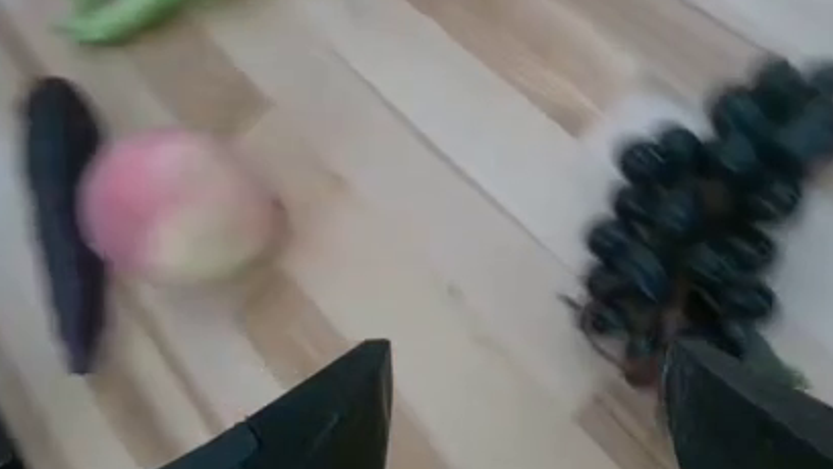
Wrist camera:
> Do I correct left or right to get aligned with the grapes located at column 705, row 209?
right
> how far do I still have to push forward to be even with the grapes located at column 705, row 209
approx. 0.129 meters
